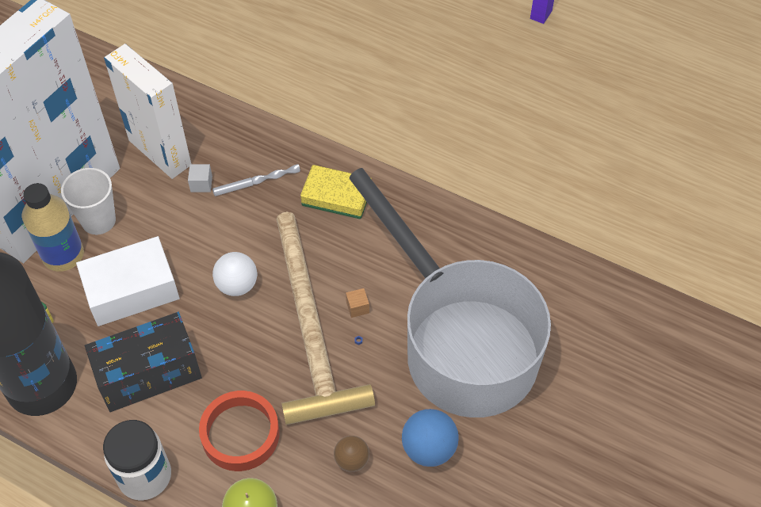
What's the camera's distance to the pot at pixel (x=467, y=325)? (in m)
1.40 m
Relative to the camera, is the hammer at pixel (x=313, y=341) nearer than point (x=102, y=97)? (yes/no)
Yes
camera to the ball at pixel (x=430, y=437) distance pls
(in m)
1.26 m
